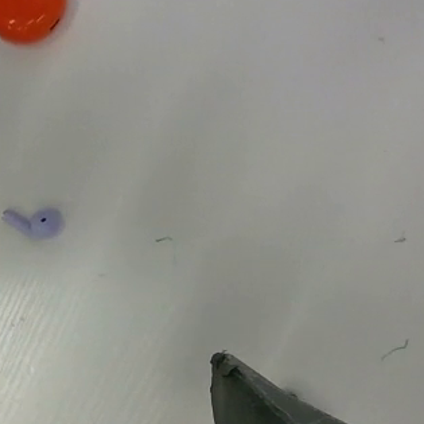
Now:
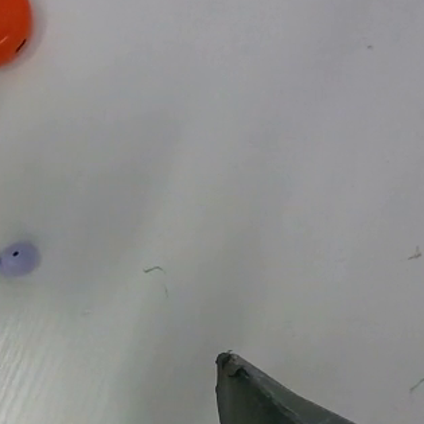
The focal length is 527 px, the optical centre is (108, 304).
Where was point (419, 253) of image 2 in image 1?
[404, 238]
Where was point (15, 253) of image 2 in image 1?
[43, 219]
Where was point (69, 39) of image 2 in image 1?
[99, 18]
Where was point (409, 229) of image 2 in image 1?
[398, 215]
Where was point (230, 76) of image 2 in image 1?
[247, 61]
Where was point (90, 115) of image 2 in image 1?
[116, 93]
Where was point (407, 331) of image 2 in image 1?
[385, 307]
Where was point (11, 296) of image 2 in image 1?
[38, 256]
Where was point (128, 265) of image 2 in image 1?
[142, 234]
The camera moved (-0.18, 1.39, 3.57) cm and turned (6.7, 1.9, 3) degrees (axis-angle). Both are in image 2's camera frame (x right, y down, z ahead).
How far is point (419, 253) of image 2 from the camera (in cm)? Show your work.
Match in image 1: (404, 238)
Lens distortion: small
Without the rotation = (404, 238) rotated by (-6.7, -1.9, -3) degrees = (377, 286)
Disparity in x = 377 - 419 = -42 px
Pixels from centre = 377 - 108 = 269 px
Depth = (focal length × move right - pixels from centre × move ahead) / disparity = (527 × (-0.18) - 269 × 3.57) / (-42) = (-94.86 - 960.33) / (-42) = -1055.19 / (-42) = 25.1 cm
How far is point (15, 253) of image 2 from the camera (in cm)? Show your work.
Match in image 1: (43, 219)
Lens distortion: small
Without the rotation = (43, 219) rotated by (-6.7, -1.9, -3) degrees = (23, 285)
Disparity in y = 285 - 253 = 32 px
Pixels from centre = 285 - 304 = -19 px
Depth = (focal length × move down - pixels from centre × move ahead) / disparity = (527 × 1.39 - (-19) × 3.57) / 32 = (732.53 - (-67.83)) / 32 = 800.36 / 32 = 25.0 cm
